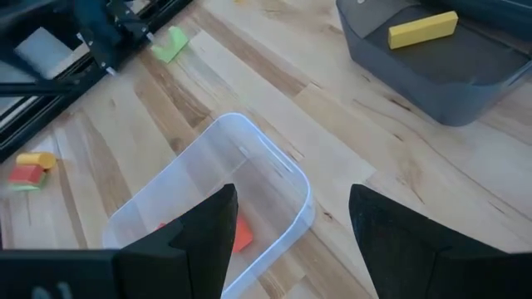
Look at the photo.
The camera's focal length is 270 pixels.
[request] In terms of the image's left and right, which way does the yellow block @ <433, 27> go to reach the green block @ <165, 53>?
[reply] Left.
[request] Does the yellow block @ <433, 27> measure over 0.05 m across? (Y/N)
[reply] N.
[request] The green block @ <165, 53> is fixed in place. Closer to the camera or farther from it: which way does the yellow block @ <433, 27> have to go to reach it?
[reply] Farther.
